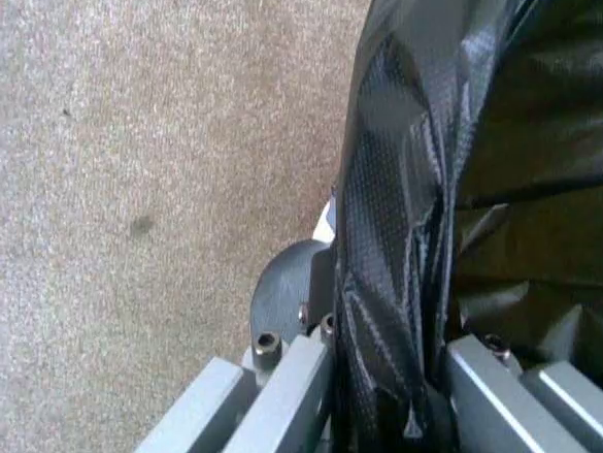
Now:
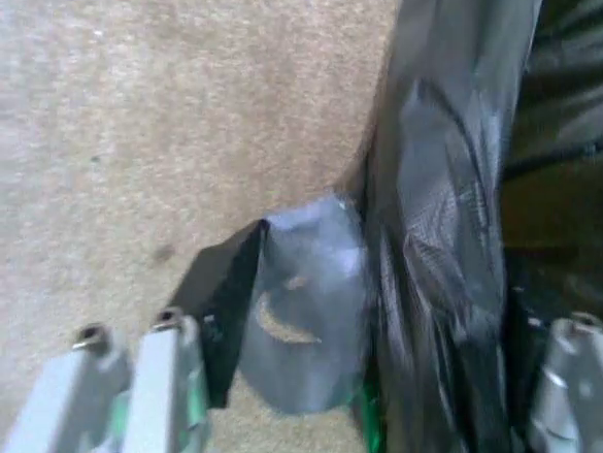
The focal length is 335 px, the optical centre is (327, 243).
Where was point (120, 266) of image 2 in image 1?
[92, 235]
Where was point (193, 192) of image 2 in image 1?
[177, 159]
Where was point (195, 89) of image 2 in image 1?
[182, 43]
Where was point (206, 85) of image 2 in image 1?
[195, 40]
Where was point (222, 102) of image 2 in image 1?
[212, 61]
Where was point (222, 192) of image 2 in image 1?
[209, 161]
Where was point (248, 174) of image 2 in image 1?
[239, 144]
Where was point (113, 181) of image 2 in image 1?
[87, 139]
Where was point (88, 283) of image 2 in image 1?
[55, 251]
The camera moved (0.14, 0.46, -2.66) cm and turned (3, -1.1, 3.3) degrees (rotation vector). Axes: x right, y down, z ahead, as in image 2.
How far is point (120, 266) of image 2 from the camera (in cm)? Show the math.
Same point in image 1: (92, 235)
Lens distortion: small
With the camera's turn undone = (92, 235) rotated by (-3, 1.1, -3.3) degrees = (102, 266)
Shift in x = 102 - 120 = -18 px
Pixels from centre = 102 - 327 = -225 px
Depth = (focal length * move right - pixels from centre * move ahead) / shift = (335 * 0.14 - (-225) * (-2.66)) / (-18) = (46.9 - 598.5) / (-18) = -551.6 / (-18) = 30.6 cm
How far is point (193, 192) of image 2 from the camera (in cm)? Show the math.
Same point in image 1: (177, 159)
Lens distortion: small, but non-square pixels can throw off triangulation
Depth by eye ≈ 32.4 cm
